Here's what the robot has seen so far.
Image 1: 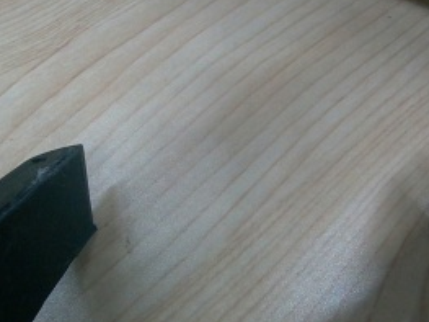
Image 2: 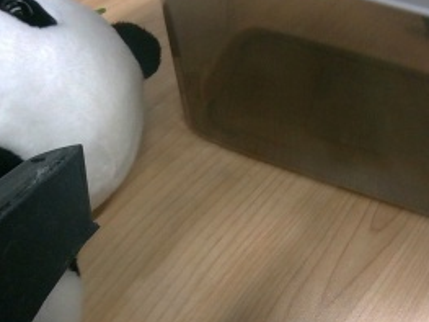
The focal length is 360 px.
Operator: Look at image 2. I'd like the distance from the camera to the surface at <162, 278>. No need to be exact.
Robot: 7 inches
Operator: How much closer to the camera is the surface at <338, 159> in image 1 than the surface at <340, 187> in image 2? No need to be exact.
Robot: 4 inches
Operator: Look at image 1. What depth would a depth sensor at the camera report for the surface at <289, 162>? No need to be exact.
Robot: 4 inches
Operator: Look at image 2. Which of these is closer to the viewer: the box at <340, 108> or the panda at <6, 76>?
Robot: the panda
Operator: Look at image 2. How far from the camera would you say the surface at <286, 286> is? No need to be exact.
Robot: 7 inches
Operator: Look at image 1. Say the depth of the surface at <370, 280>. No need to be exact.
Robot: 4 inches
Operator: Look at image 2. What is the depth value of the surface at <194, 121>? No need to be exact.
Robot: 8 inches
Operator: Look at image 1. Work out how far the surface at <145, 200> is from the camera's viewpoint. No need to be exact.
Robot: 4 inches
